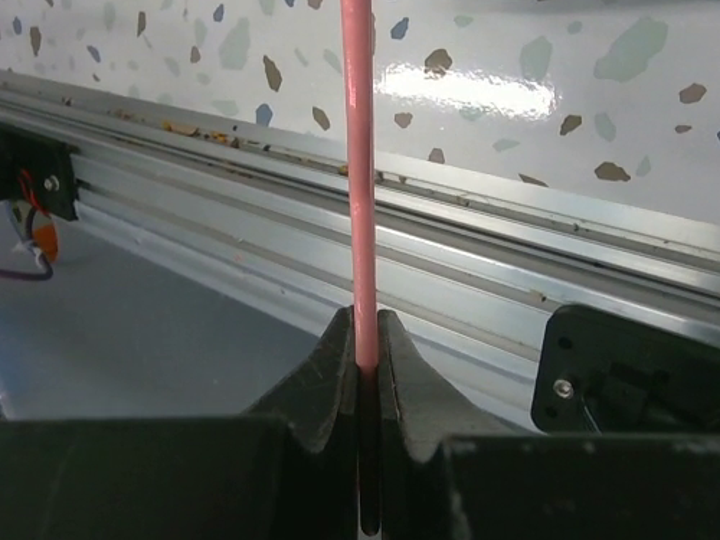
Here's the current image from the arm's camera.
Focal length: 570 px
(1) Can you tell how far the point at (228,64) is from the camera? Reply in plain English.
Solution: Measured from the camera, the point at (228,64) is 0.322 metres away.
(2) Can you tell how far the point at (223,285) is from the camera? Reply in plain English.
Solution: Measured from the camera, the point at (223,285) is 0.408 metres away.
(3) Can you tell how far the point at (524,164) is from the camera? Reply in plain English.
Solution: Measured from the camera, the point at (524,164) is 0.240 metres away.
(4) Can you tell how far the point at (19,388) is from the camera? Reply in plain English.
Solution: Measured from the camera, the point at (19,388) is 0.810 metres away.
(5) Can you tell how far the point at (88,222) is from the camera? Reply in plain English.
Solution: Measured from the camera, the point at (88,222) is 0.494 metres away.
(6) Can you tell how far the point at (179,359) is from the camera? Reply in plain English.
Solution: Measured from the camera, the point at (179,359) is 0.490 metres away.
